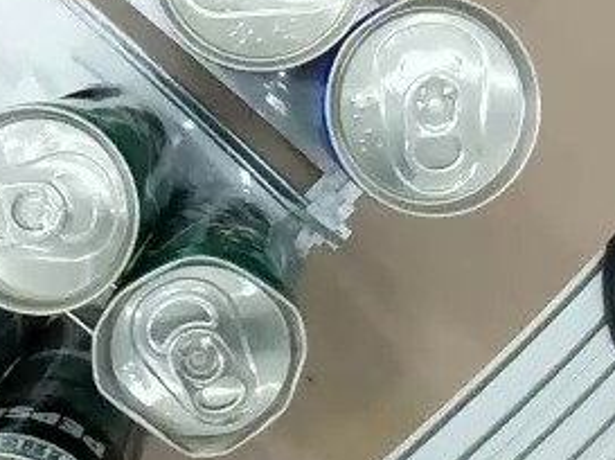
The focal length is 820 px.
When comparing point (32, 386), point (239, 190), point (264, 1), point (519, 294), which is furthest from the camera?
point (519, 294)

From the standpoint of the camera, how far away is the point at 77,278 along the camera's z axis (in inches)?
7.45

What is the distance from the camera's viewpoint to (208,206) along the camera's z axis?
0.286m

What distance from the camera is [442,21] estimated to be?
7.36 inches

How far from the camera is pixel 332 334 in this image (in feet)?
1.137

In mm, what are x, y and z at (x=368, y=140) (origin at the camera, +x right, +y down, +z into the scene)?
(14, -21, 189)

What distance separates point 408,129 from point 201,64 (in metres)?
0.146

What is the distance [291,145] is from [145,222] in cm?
13.4

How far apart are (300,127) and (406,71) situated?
5.42 inches

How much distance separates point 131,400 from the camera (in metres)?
0.198

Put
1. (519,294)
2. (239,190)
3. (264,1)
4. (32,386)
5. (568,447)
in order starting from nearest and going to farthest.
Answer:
(264,1) < (32,386) < (239,190) < (519,294) < (568,447)

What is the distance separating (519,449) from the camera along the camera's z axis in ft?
1.713

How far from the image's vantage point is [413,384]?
0.354 metres

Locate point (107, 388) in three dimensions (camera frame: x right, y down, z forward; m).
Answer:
(-0.049, 0.039, 0.194)

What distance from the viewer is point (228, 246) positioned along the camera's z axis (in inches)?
8.31

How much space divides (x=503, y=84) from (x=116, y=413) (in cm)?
14.9

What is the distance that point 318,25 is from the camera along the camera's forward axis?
182 millimetres

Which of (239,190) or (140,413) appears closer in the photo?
(140,413)

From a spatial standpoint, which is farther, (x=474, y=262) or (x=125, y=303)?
(x=474, y=262)

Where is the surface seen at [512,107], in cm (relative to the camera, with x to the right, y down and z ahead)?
(5.0, -2.9, 19.1)

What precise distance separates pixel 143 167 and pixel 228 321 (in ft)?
0.164

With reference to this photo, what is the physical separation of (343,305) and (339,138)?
16.5 centimetres
